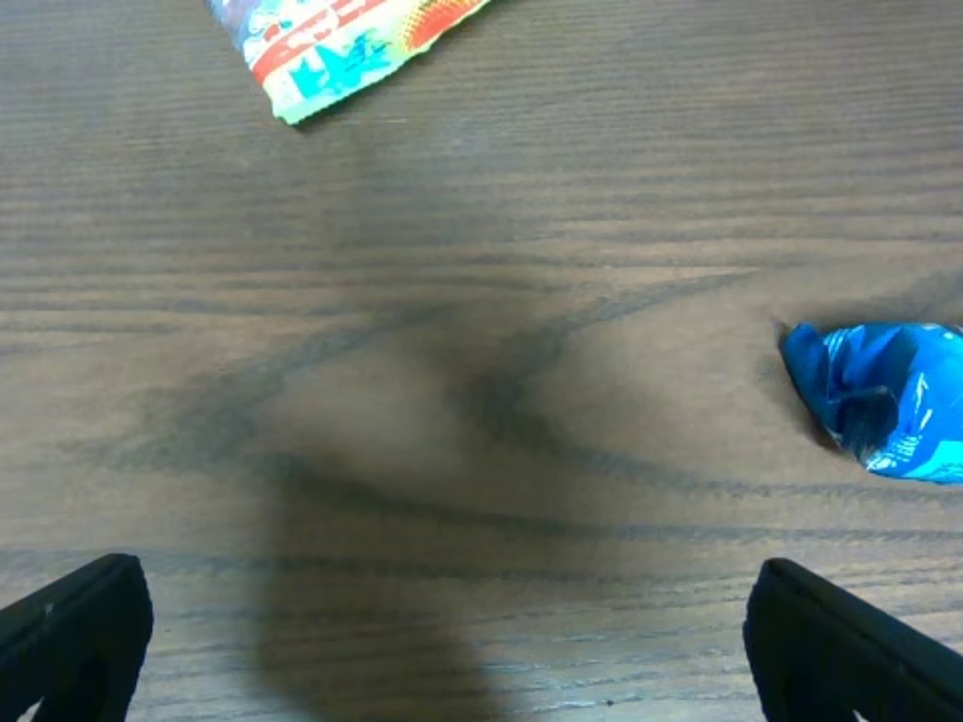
Question: Should the TCP slide left or right to align with the blue Oreo pack located at (943, 400)? Return JSON.
Answer: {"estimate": "right"}

Question: would 4 cm of forward travel leave the gripper short of the blue Oreo pack located at (943, 400)
Return JSON.
Answer: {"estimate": true}

